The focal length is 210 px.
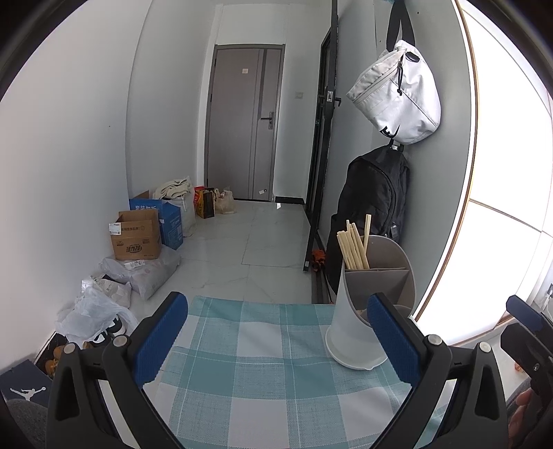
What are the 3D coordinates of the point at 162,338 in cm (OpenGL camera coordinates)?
(-4.8, -4.4, -7.4)

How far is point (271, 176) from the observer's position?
2.470 meters

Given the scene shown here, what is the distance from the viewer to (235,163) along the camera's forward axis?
2407 mm

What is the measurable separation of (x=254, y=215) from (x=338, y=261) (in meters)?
1.516

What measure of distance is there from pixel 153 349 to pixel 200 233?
1627 millimetres

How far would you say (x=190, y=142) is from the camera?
2013mm

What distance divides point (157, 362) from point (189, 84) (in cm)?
236.0

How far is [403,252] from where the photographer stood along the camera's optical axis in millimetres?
273

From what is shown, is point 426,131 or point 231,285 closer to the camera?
point 426,131

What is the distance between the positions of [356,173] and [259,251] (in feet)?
3.234

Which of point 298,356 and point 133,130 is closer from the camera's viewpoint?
point 298,356

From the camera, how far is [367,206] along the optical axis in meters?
0.495

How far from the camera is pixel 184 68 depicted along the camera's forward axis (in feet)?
4.552

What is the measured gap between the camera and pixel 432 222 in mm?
402

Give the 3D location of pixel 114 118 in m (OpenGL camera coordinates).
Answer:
(-0.869, 0.636, -0.768)

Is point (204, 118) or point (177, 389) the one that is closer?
point (177, 389)

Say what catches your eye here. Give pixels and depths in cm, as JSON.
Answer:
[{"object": "teal checked tablecloth", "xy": [249, 380], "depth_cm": 24.1}, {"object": "white utensil holder", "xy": [359, 328], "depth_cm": 22.8}, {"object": "white bag", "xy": [397, 96], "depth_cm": 33.9}, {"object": "black backpack", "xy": [373, 207], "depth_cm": 47.9}]

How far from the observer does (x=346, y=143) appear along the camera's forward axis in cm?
104.6
